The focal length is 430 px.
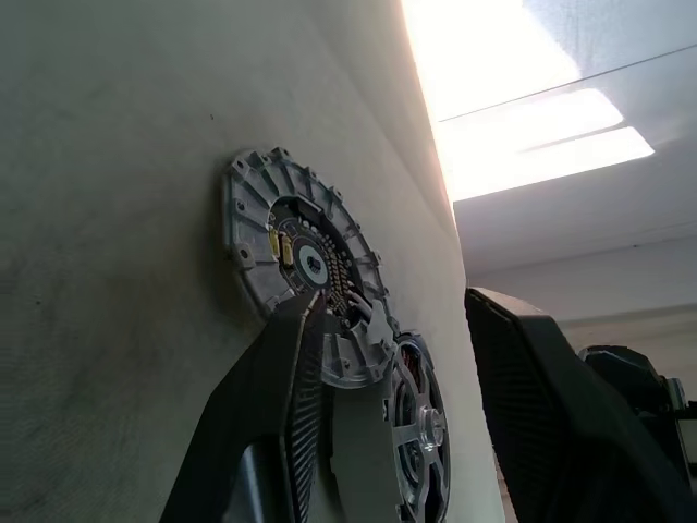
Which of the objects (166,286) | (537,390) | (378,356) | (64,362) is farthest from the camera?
(378,356)

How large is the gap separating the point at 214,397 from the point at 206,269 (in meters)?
0.07

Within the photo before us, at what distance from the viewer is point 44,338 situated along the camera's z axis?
0.284ft

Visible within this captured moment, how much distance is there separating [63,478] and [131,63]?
0.11 m

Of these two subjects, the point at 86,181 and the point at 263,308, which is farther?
the point at 263,308

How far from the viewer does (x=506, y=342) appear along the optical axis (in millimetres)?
78

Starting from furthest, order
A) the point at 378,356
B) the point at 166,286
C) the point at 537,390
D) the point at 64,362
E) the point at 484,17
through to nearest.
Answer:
the point at 484,17, the point at 378,356, the point at 166,286, the point at 64,362, the point at 537,390

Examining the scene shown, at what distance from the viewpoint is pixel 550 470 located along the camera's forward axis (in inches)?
2.53

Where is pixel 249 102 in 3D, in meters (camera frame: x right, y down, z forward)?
(-0.046, -0.067, 0.189)

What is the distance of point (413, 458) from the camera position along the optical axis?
186 millimetres

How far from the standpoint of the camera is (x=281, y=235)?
0.525 feet

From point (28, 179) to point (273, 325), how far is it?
0.204ft

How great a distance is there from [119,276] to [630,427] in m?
0.11

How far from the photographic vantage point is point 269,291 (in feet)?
0.45

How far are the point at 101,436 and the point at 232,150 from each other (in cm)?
10.8

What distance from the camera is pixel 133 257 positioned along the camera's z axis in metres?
0.11

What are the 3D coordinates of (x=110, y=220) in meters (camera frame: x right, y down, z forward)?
(-0.062, -0.009, 0.108)

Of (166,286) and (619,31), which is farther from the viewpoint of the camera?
(619,31)

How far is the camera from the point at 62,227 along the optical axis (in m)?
0.10

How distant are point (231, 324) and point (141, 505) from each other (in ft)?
0.18

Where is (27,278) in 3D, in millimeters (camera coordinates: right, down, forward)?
(-67, 5, 87)

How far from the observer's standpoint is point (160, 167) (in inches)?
5.03

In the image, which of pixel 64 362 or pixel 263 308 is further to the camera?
pixel 263 308
